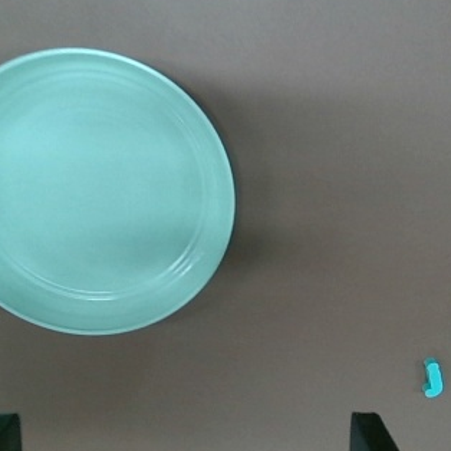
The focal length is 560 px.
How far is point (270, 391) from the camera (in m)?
0.451
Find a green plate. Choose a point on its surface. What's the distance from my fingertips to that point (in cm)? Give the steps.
Where the fingertips would meet: pixel (187, 425), depth ≈ 16.4 cm
Green plate: pixel (82, 186), depth ≈ 38.6 cm
Forward = object depth - fingertip depth = 38.6 - 16.4 = 22.2 cm
Right of the fingertips ≈ -8.7 cm
Down from the fingertips ≈ -8.2 cm
Distance = √(forward² + right² + down²) = √(22.2² + (-8.7)² + (-8.2)²) = 25.2 cm
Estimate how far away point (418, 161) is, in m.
0.395
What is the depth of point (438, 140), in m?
0.390
